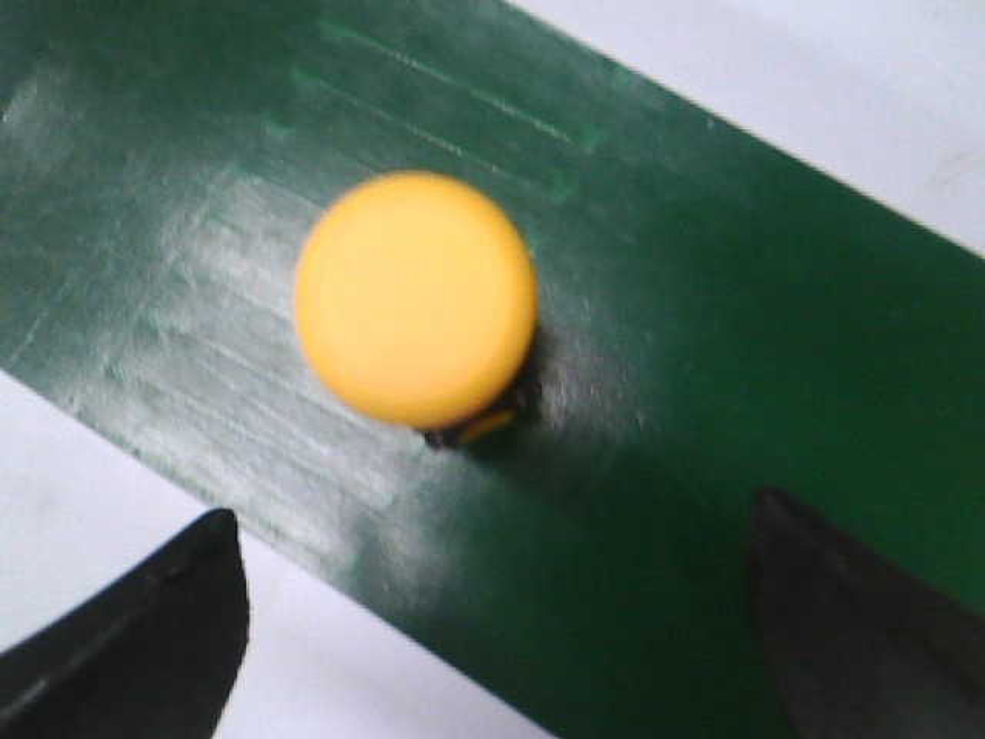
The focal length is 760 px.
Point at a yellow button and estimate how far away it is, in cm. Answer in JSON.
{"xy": [416, 291], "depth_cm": 11.7}
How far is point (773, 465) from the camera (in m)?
0.182
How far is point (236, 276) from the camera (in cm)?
19.4
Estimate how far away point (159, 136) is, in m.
0.200
